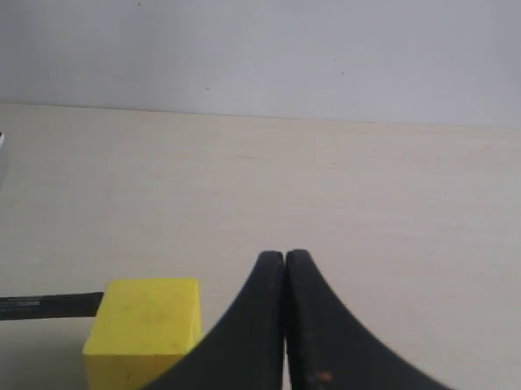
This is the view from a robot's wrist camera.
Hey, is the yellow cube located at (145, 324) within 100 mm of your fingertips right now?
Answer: No
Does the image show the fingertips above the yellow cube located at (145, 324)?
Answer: Yes
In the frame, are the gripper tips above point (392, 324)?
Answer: Yes
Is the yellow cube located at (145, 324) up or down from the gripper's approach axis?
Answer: Down
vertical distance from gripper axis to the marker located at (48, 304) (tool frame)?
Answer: 91 mm down
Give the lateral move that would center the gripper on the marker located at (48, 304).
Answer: 133 mm left
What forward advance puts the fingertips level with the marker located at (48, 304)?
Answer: Around 107 mm
